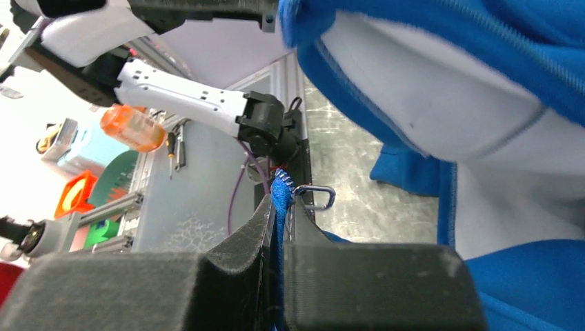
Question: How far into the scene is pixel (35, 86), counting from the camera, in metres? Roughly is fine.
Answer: approximately 2.34 metres

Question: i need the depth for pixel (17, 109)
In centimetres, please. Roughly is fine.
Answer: approximately 222 centimetres

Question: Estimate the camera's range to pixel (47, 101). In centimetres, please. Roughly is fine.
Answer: approximately 237 centimetres

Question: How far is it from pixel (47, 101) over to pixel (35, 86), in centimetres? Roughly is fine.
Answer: approximately 13 centimetres

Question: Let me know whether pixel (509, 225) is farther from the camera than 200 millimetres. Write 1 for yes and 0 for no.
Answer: 1

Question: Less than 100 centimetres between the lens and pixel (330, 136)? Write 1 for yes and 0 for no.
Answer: 1

